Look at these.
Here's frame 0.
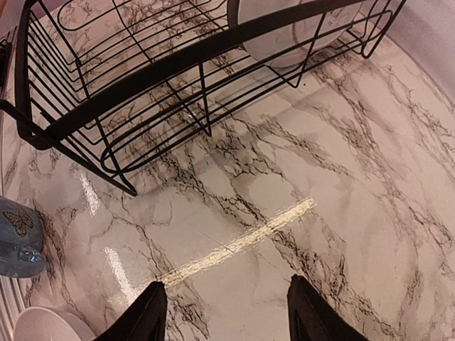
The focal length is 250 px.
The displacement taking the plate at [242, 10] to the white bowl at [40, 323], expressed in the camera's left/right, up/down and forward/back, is 21 cm to the left, 31 cm down and 1 cm back.
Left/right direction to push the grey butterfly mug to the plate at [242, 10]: right.
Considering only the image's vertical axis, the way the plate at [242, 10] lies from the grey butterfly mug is up.
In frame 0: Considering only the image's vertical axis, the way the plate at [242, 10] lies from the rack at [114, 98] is up.
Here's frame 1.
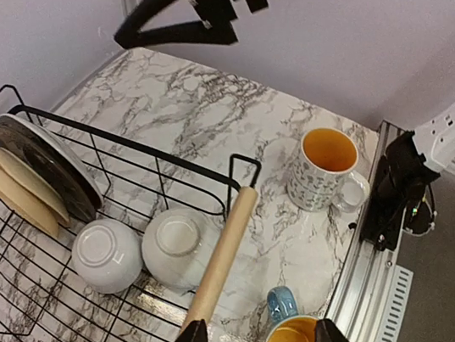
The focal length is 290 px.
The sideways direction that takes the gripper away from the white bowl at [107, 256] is right.
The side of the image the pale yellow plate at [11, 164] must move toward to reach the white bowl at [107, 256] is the right.
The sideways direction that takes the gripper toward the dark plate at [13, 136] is left.
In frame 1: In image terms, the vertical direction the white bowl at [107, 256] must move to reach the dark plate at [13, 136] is up.
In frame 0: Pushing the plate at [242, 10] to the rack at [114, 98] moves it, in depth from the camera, closer
